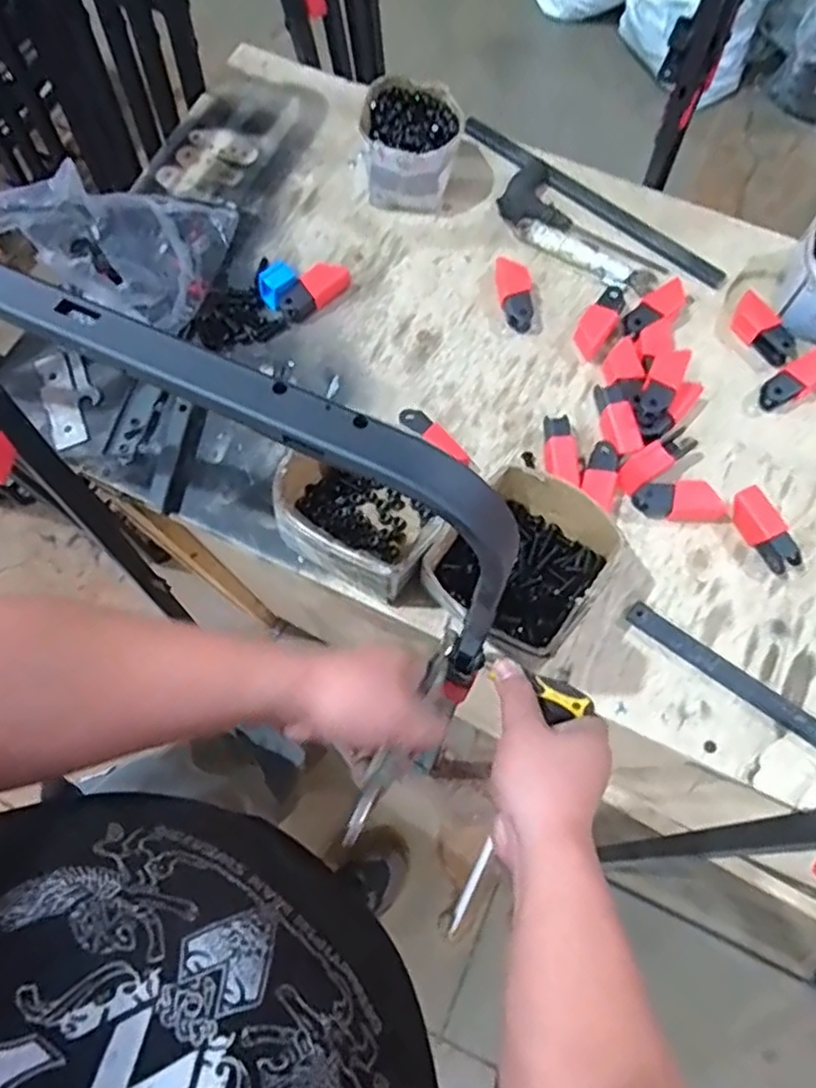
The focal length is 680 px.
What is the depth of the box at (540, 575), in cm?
62.6
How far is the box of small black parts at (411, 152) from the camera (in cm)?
79.4
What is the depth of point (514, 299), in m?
0.746
